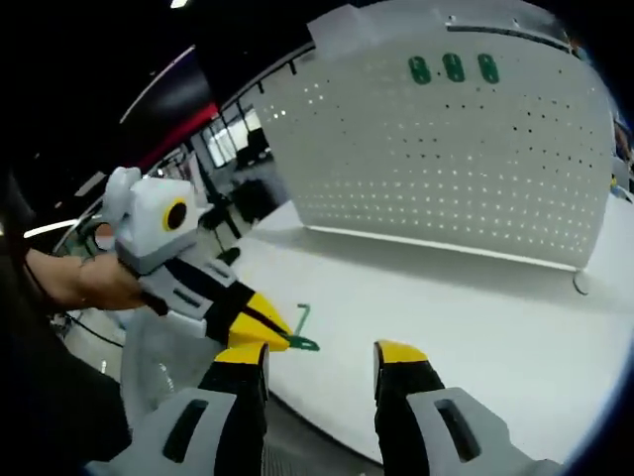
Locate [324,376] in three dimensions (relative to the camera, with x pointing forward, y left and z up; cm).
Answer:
(24.3, -0.5, -17.6)

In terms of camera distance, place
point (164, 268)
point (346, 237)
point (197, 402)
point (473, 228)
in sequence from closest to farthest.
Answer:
point (197, 402) < point (164, 268) < point (473, 228) < point (346, 237)

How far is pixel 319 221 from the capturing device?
1.755ft

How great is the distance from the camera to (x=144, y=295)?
122 millimetres

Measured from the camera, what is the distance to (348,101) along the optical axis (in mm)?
288

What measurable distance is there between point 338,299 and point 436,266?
0.184 metres

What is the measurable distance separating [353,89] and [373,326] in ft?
1.214

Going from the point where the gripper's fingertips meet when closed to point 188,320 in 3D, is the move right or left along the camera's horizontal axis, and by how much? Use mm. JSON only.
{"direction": "left", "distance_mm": 106}

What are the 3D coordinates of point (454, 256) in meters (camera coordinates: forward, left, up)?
(0.330, -0.245, -0.020)

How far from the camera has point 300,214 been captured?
0.563 metres

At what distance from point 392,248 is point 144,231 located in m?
0.402

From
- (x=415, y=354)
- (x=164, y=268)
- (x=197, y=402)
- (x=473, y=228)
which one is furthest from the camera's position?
(x=473, y=228)

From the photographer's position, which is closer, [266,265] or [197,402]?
[197,402]

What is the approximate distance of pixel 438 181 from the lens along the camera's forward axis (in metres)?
0.289

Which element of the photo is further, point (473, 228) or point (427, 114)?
point (473, 228)

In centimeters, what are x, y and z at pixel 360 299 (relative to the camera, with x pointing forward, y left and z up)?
(33.3, -6.4, -9.0)

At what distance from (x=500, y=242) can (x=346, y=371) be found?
33.0 cm

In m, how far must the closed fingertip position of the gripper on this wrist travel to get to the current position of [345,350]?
0.170

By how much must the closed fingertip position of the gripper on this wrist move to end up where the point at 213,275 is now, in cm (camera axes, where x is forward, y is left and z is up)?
(3.8, 10.5, 2.9)

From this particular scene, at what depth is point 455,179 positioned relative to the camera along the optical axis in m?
0.267

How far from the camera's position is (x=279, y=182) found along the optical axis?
2493mm

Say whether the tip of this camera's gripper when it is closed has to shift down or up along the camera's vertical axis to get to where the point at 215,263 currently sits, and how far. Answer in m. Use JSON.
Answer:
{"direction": "up", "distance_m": 0.039}

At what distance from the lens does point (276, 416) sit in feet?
0.698

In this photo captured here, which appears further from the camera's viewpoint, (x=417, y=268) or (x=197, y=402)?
(x=417, y=268)

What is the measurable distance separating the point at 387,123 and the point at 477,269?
285mm

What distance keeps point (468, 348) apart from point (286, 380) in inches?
9.92

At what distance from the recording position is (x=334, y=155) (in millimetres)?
379
